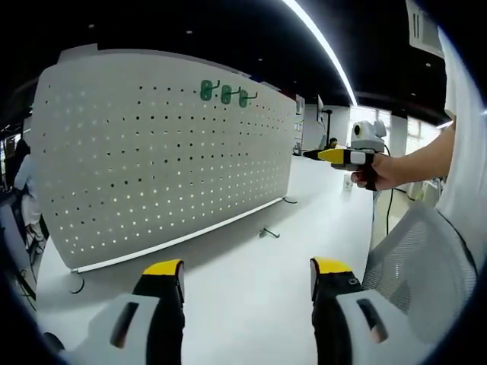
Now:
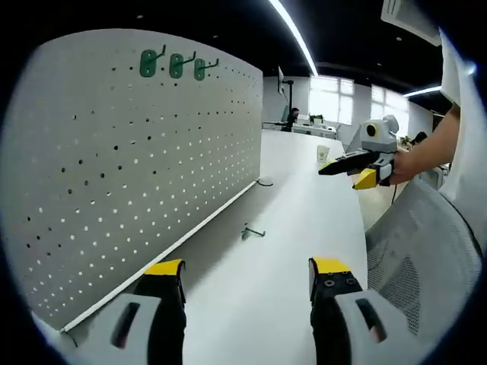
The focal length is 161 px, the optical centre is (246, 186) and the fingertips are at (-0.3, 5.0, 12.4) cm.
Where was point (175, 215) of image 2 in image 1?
[200, 209]
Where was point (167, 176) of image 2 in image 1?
[202, 177]
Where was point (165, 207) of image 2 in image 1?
[194, 201]
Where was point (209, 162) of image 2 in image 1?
[237, 173]
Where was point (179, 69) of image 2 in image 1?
[228, 97]
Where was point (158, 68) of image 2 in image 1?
[213, 94]
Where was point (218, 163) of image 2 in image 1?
[244, 176]
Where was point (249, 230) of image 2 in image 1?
[266, 231]
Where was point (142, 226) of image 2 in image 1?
[172, 210]
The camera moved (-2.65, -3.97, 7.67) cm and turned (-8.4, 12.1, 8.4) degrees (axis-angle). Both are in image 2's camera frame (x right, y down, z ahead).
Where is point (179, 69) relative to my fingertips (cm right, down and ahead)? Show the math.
In image 1: (228, 97)
Lens distortion: too large to triangulate
Depth by eye ≈ 18.5 cm
Right of the camera ≈ -10.4 cm
Down from the camera ≈ -18.0 cm
Offset = (right, down, depth) − fingertips = (-10.4, -18.0, 18.5) − (-0.3, 5.0, 12.4) = (-10.1, -23.0, 6.1) cm
Between the fingers? no
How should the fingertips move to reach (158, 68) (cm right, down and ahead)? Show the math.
In image 1: (213, 94)
Lens distortion: too large to triangulate
Depth by eye ≈ 15.5 cm
Right of the camera ≈ -12.3 cm
Down from the camera ≈ -16.6 cm
Offset = (right, down, depth) − fingertips = (-12.3, -16.6, 15.5) − (-0.3, 5.0, 12.4) = (-12.0, -21.6, 3.1) cm
Between the fingers? no
